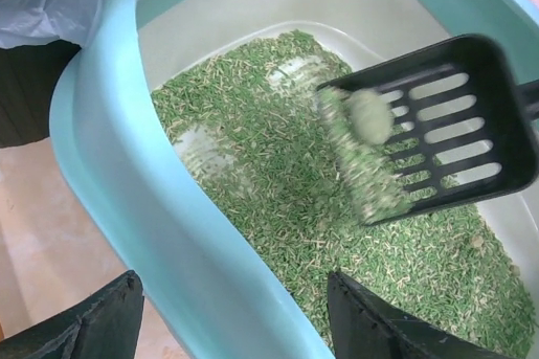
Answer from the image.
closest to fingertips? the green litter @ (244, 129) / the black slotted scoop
the black slotted scoop
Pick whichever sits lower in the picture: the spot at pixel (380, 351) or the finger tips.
the spot at pixel (380, 351)
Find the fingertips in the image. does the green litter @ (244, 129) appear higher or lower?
higher
